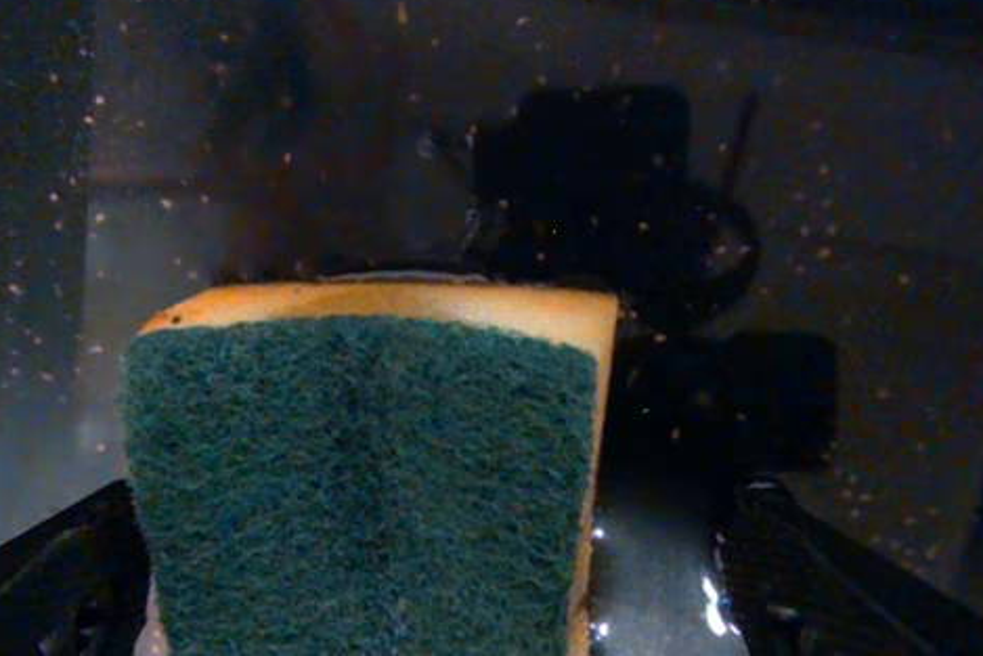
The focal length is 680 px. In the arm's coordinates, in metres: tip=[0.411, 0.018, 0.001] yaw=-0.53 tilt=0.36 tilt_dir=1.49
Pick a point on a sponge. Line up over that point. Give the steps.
Sponge: pixel (359, 478)
Spot straight below the gripper: (429, 520)
Error right in the picture ≈ -0.006 m
Error up in the picture ≈ 0.013 m
Picture right, in the arm's axes = (cos(yaw), sin(yaw)) = (cos(-0.53), sin(-0.53)) = (0.863, -0.506)
Picture up, in the arm's axes = (-sin(yaw), cos(yaw)) = (0.506, 0.863)
Move = error right × picture right + error up × picture up = -0.006 × (0.863, -0.506) + 0.013 × (0.506, 0.863) = (0.001, 0.014) m
New position = tip + move = (0.411, 0.018) + (0.001, 0.014) = (0.412, 0.032) m
Length of the move = √(0.001² + 0.014²) = 0.014 m
Already lined up (within 0.02 m)? 0.014 < 0.02, so yes
